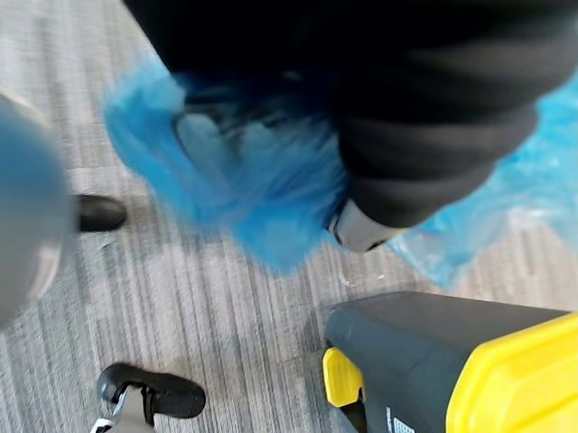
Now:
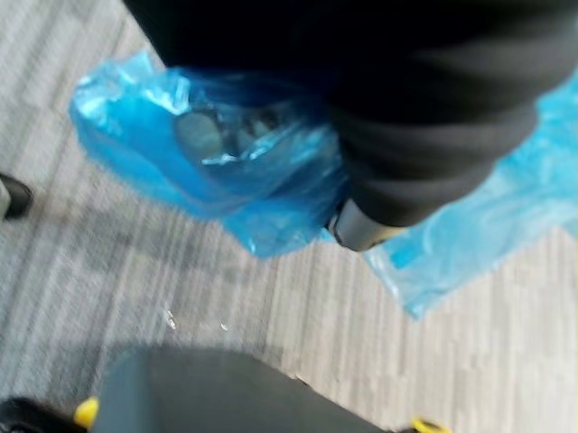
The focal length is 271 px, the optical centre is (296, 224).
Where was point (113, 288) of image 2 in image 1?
[304, 270]
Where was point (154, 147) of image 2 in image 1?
moved
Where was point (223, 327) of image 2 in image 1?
[380, 276]
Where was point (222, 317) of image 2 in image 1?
[377, 269]
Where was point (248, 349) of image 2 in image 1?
[404, 287]
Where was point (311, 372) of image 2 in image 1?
[456, 292]
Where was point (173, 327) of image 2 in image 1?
[350, 285]
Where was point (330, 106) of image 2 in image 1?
on the gripper
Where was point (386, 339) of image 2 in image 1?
[512, 248]
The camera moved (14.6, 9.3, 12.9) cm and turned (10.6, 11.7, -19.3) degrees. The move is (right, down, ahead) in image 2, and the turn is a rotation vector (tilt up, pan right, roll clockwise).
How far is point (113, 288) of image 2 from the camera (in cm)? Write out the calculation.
Same point in image 1: (304, 270)
Lens distortion: small
Without the rotation = (304, 270) rotated by (-10.6, -11.7, 19.3) degrees = (222, 315)
Shift in x = 222 - 113 = 109 px
Pixels from centre = 222 - 296 = -74 px
Depth = (focal length × move right - pixels from centre × move ahead) / shift = (271 × 14.6 - (-74) × 12.9) / 109 = (3956.6 - (-954.6)) / 109 = 4911.2 / 109 = 45.1 cm
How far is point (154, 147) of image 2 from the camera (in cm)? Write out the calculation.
Same point in image 1: it moved, so can't triangulate
Depth by eye ≈ 7.3 cm
